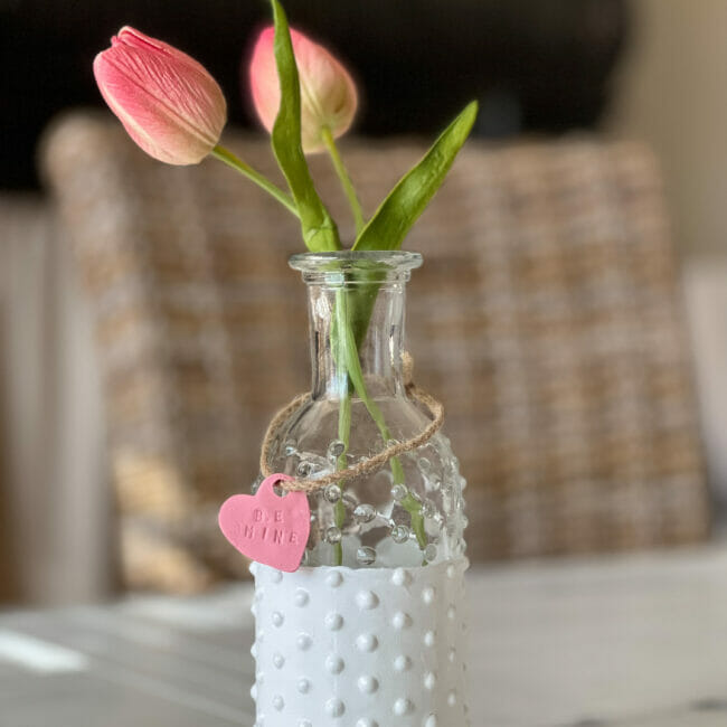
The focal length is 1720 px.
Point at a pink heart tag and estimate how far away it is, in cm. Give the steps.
Position in the image: (268, 525)
Opposite edges: (226, 500), (304, 546)
Size in pixels = √((304 - 226)² + (546 - 500)²) = 91 px
True size ≈ 3.0 cm
Depth = focal length · true size / size in pixels = 1720 · 3.0 / 91 = 56.7 cm
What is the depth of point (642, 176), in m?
1.529
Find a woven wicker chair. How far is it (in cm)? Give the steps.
Position in the image: (478, 339)
Opposite edges: (93, 303), (688, 370)
Size in pixels = √((688 - 93)² + (370 - 303)²) = 599 px
True size ≈ 50.4 cm
Depth = focal length · true size / size in pixels = 1720 · 50.4 / 599 = 144.7 cm
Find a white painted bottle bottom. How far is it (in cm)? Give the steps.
Position in the image: (361, 648)
Opposite edges: (252, 650), (462, 645)
Size in pixels = √((462 - 252)² + (650 - 645)²) = 210 px
True size ≈ 6.8 cm
Depth = focal length · true size / size in pixels = 1720 · 6.8 / 210 = 55.7 cm
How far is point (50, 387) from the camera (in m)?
1.997
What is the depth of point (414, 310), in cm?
142.9
